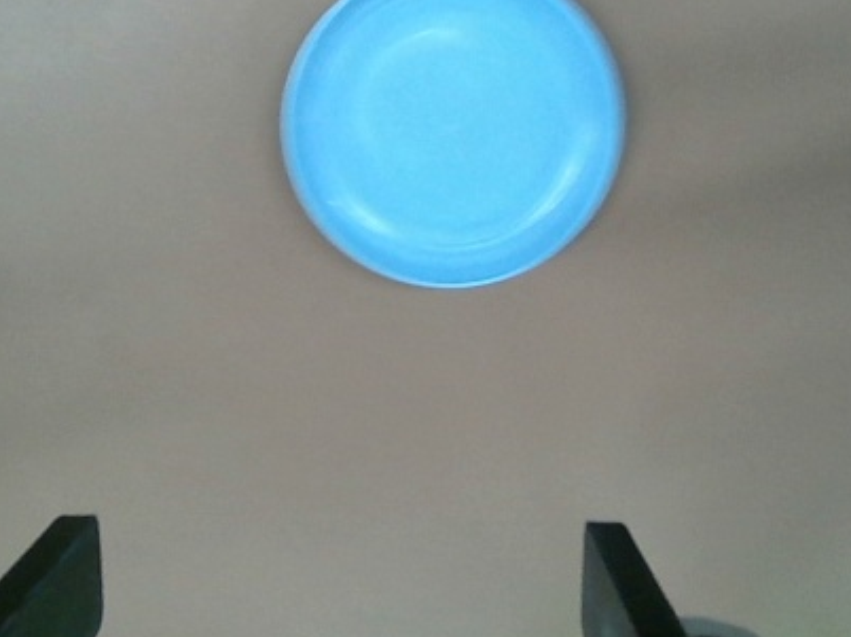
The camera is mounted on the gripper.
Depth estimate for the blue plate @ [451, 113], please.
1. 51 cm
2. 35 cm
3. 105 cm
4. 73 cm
1. 51 cm
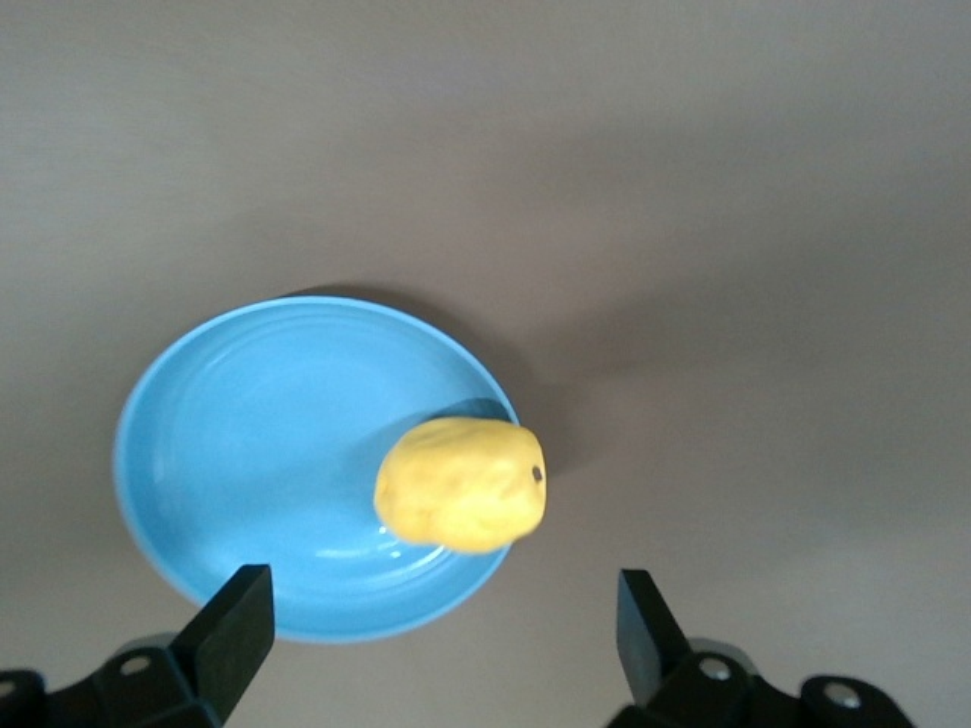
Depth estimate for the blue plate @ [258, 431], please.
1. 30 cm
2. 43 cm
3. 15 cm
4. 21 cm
1. 30 cm
